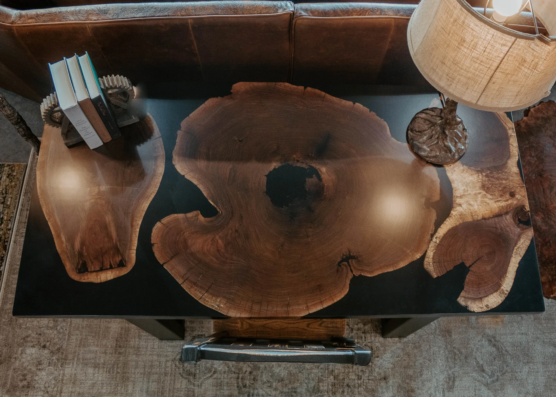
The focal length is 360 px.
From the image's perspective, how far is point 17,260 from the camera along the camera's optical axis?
5.81 ft

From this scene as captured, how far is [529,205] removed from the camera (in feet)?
4.29

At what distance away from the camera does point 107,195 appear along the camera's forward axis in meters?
1.13

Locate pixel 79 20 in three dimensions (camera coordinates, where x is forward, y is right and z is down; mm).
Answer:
(1249, -686, -616)

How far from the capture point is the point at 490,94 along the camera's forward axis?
0.78 meters

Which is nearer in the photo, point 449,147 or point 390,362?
point 449,147

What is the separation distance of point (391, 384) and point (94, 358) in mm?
1360

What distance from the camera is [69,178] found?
1146 millimetres

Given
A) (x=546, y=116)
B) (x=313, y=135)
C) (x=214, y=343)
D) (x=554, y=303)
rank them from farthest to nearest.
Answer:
(x=554, y=303)
(x=546, y=116)
(x=313, y=135)
(x=214, y=343)

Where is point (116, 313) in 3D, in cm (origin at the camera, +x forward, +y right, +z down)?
(102, -45, 32)

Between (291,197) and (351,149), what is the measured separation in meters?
0.26

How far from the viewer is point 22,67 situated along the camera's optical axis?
1.46m

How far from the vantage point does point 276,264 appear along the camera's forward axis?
106cm

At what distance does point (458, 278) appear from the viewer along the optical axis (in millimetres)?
1061

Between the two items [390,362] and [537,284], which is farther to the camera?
[390,362]

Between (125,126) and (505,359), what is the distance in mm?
1918

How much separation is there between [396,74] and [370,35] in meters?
0.20

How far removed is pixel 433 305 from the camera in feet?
3.42

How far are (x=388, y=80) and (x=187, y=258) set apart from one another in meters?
1.03

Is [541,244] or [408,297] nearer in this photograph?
[408,297]

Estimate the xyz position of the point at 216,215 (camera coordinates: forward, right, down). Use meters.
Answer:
(1.12, -0.19, 0.05)

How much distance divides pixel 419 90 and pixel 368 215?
0.53m

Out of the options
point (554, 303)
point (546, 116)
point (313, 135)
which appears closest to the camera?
point (313, 135)
